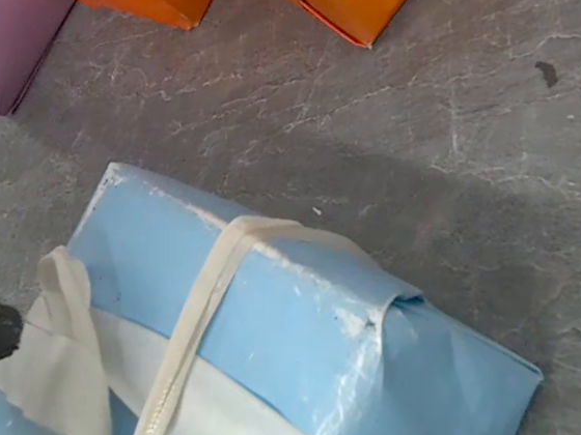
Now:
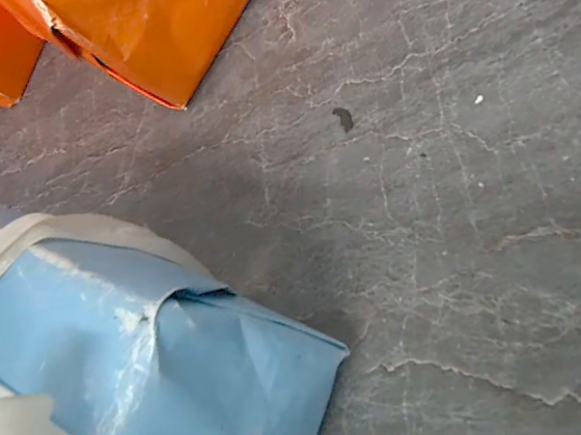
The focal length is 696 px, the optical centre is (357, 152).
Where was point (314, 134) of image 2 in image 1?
[512, 85]
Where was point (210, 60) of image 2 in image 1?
[402, 1]
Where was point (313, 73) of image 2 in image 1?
[515, 23]
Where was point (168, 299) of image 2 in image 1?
moved
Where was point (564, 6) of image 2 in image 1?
out of view
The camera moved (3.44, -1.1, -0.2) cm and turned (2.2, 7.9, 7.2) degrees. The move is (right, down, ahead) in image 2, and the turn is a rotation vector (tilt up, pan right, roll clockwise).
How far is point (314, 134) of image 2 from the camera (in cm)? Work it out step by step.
Match in image 1: (512, 85)
Lens distortion: small
Without the rotation = (512, 85) rotated by (-2.2, -7.9, -7.2) degrees = (406, 100)
Disparity in x = 406 − 314 = 92 px
Pixels from centre = 406 − 357 = 49 px
Depth = (focal length × move right − pixels from centre × move ahead) / disparity = (696 × 3.44 − 49 × (-0.2)) / 92 = (2394.24 − (-9.8)) / 92 = 2404.04 / 92 = 26.1 cm
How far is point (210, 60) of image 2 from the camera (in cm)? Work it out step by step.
Match in image 1: (402, 1)
Lens distortion: small, but non-square pixels can throw off triangulation
Depth ≈ 30.1 cm
